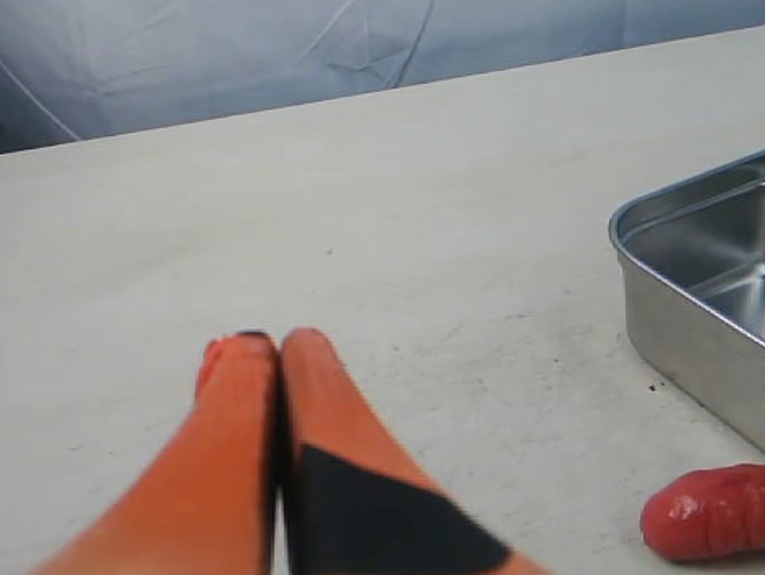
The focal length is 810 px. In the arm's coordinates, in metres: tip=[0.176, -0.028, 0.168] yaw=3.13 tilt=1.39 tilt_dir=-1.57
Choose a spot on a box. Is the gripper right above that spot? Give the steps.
Box: at (714, 266)
Where the gripper would land: below the picture
Error right in the picture: about 0.207 m
Error up in the picture: about 0.243 m
Picture right, in the arm's axes = (cos(yaw), sin(yaw)) = (cos(3.13), sin(3.13)) = (-1.000, 0.012)
Picture up, in the arm's axes = (-sin(yaw), cos(yaw)) = (-0.012, -1.000)
Move = error right * picture right + error up * picture up = 0.207 * (-1.000, 0.012) + 0.243 * (-0.012, -1.000) = (-0.210, -0.241) m
Target = tip + move = (0.176, -0.028) + (-0.210, -0.241) = (-0.034, -0.269) m
Distance to move = sqrt((-0.210)^2 + (-0.241)^2) = 0.320 m
Lined up (within 0.02 m)? 0.320 >= 0.02, so no
